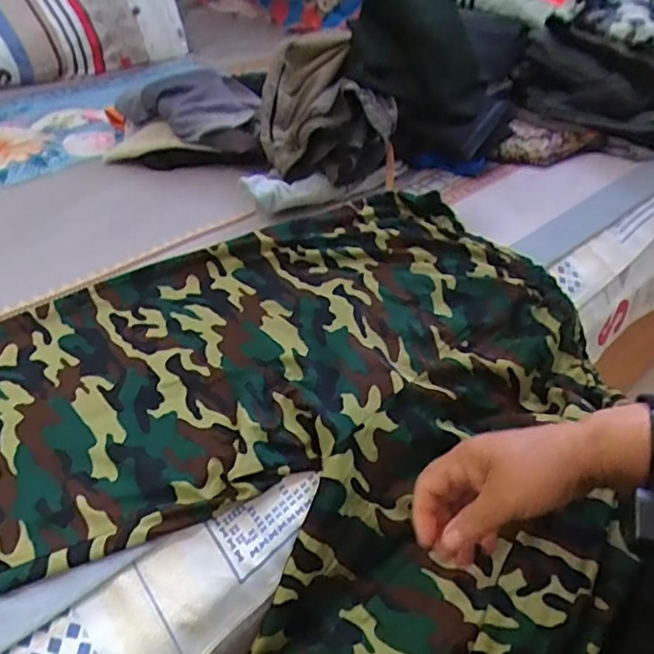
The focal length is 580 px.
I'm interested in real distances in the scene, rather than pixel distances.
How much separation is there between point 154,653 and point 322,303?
341mm

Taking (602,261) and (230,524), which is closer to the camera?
(230,524)

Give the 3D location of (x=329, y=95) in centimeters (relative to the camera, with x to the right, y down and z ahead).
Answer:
(0.4, -32.4, 80.8)

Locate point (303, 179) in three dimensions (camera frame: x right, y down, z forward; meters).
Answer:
(-0.031, -0.194, 0.762)

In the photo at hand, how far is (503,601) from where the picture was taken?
1.364ft

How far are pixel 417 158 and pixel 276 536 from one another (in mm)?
620

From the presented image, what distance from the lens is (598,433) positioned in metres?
0.36

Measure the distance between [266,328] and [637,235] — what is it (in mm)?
505

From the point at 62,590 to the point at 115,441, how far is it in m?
0.12

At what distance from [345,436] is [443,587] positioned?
14.0 cm

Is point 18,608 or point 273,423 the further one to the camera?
point 273,423

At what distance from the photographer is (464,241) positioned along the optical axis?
665mm

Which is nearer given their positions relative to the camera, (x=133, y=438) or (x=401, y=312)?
(x=133, y=438)

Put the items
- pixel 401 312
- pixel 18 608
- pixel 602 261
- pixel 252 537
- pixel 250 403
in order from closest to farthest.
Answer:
pixel 18 608 → pixel 252 537 → pixel 250 403 → pixel 401 312 → pixel 602 261

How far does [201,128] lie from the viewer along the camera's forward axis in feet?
2.94

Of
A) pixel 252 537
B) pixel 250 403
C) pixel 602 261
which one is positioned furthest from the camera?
pixel 602 261

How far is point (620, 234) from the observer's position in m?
0.74

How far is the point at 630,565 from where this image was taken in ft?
1.30

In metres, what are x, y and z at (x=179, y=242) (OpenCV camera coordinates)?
(-0.193, -0.111, 0.756)

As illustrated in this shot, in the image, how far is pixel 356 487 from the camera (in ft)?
1.54

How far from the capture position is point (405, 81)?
0.84 m

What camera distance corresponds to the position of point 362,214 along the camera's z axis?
0.72 metres

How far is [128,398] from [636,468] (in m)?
0.40
